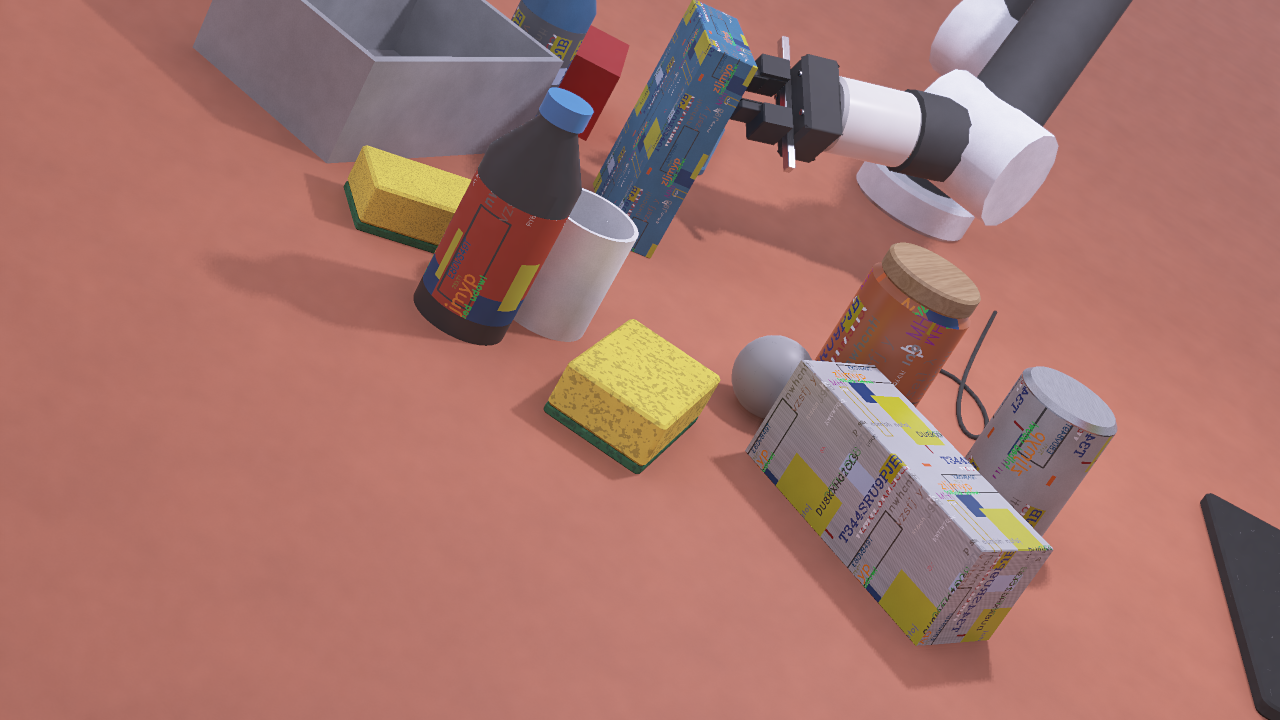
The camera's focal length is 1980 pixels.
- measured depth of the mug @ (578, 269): 126 centimetres
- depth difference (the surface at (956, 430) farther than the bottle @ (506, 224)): 30 centimetres
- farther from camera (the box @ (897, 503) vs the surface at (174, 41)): the surface at (174, 41)
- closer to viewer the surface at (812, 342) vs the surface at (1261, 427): the surface at (812, 342)
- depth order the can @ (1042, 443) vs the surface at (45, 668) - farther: the can @ (1042, 443)
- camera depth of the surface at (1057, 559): 138 centimetres
